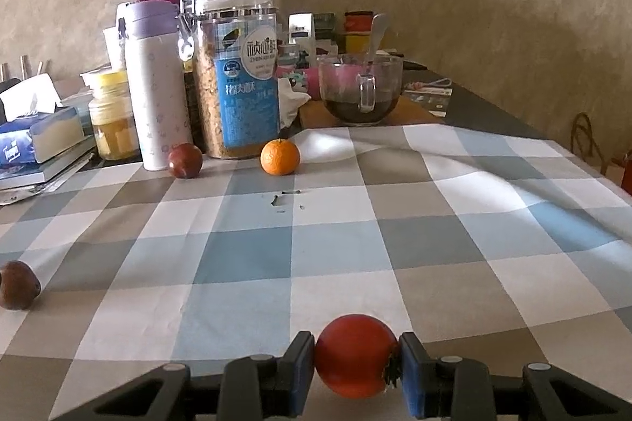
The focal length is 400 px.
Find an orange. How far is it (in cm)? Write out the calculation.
Location: (279, 157)
Opposite edges: (259, 157), (300, 157)
Size in pixels = 300 − 259 = 41 px
Actual size ≈ 3.9 cm
Distance from the camera = focal length × actual size ÷ size in pixels = 400 × 3.9 ÷ 41 = 38.0 cm
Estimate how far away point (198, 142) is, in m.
0.43
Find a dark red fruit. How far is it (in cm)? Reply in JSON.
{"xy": [185, 161], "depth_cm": 36.6}
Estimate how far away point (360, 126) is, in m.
0.45
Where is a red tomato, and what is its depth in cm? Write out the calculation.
Location: (356, 355)
Opposite edges: (356, 399), (357, 313)
Size in pixels = √((357 − 356)² + (399 − 313)²) = 86 px
Actual size ≈ 3.0 cm
Distance from the camera = focal length × actual size ÷ size in pixels = 400 × 3.0 ÷ 86 = 14.0 cm
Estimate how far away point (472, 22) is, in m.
1.37
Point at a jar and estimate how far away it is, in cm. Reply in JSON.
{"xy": [239, 72], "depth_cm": 36.7}
